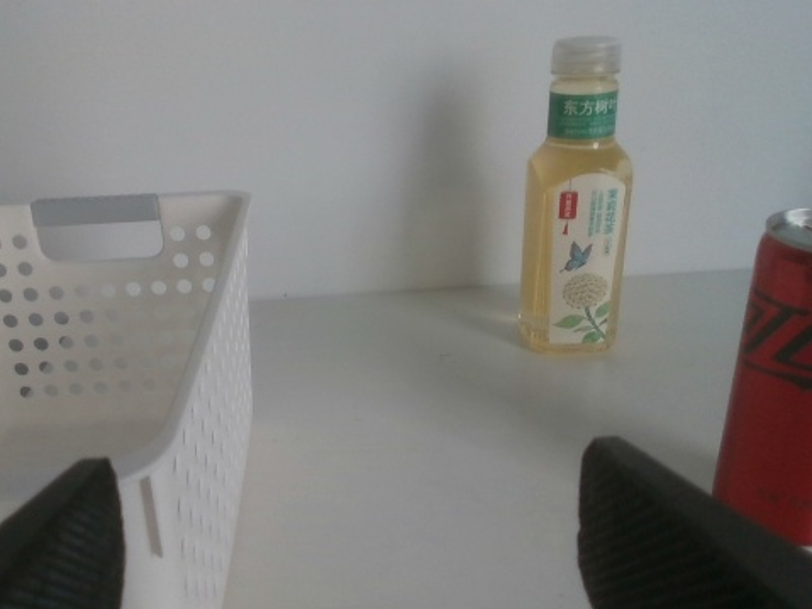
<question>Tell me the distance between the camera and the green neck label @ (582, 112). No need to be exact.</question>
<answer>about 46 cm</answer>
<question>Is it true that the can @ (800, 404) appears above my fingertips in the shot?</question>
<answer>yes</answer>
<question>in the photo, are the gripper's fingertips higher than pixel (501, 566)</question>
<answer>yes</answer>
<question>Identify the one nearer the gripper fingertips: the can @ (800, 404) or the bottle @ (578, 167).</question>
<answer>the can</answer>
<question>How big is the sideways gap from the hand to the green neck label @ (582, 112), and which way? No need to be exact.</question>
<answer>right by 15 cm</answer>
